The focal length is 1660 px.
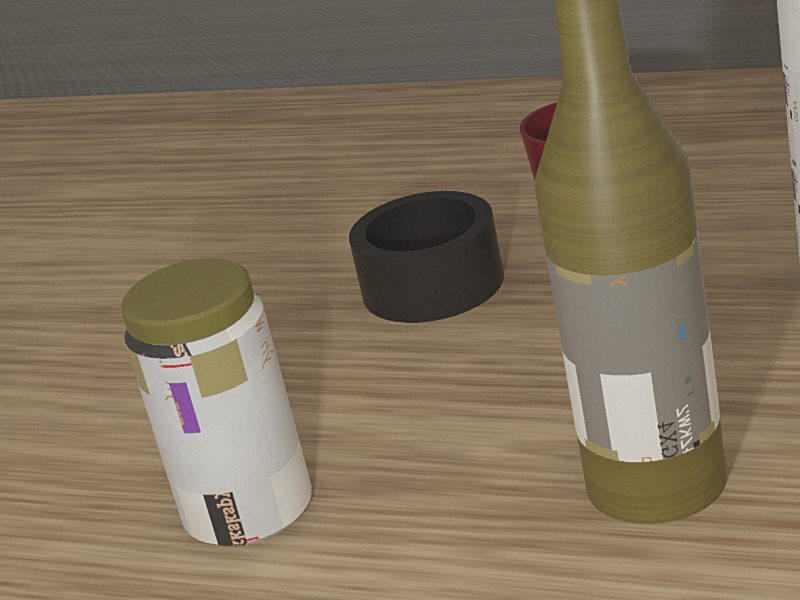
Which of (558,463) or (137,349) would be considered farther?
(558,463)

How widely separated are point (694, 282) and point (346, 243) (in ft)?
1.48

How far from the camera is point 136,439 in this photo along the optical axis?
1.04m

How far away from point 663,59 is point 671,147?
2.027 ft

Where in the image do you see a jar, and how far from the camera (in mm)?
[216,401], 868 mm

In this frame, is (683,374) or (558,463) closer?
(683,374)

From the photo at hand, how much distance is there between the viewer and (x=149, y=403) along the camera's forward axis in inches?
34.83

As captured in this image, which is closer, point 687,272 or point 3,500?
point 687,272

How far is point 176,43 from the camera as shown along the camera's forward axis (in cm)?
155.1

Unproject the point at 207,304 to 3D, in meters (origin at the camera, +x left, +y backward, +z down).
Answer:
(0.099, -0.856, 0.002)

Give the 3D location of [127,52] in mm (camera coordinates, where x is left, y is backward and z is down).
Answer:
(259, -1576, -235)

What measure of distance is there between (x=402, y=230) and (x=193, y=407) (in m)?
0.33

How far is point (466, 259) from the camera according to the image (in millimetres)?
1086

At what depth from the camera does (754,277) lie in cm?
106.7

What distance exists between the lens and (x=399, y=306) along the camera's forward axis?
1.10 metres

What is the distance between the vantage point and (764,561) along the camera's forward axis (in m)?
0.82

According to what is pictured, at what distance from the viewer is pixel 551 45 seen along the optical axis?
4.647 ft

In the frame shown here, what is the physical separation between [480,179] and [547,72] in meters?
0.20
